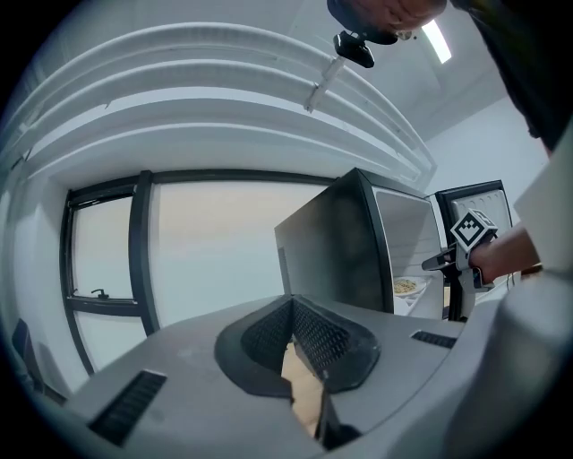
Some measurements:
How far from the camera would you say the spot at 287,140 is, in cm? Tell me briefly.
=> The spot at 287,140 sits 83.0 centimeters from the camera.
How far from the camera would you say the spot at 341,144 is, in cm? Tell me briefly.
=> The spot at 341,144 sits 105.6 centimeters from the camera.
How far from the camera would you say the spot at 243,232 is, in cm? Tell me briefly.
=> The spot at 243,232 sits 88.3 centimeters from the camera.
How far from the camera would you say the spot at 390,135 is, in cm? Tell me briefly.
=> The spot at 390,135 sits 97.4 centimeters from the camera.
How far from the camera would you say the spot at 321,264 is, in cm? Tell me briefly.
=> The spot at 321,264 sits 22.8 centimeters from the camera.
